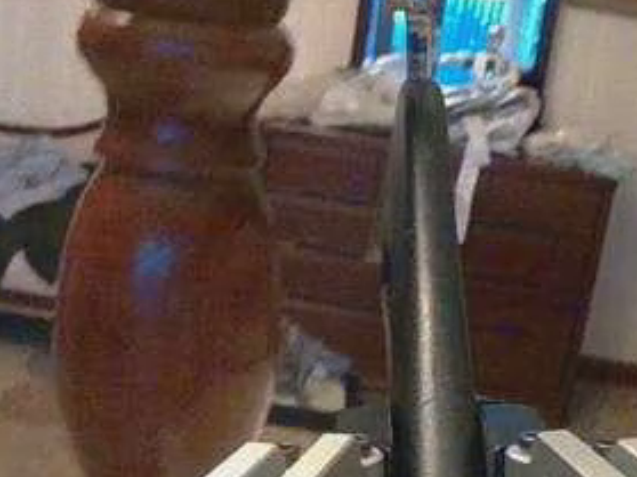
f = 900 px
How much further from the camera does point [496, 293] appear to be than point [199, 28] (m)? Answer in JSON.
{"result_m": 2.65}

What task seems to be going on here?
It isn't clear, but the camera is being held close to a turned wooden post in a cluttered room.

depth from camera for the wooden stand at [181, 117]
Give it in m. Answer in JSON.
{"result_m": 0.30}

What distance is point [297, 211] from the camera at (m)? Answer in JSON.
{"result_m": 2.95}

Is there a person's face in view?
No, there is no face in view.

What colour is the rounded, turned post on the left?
It is a glossy reddish brown.

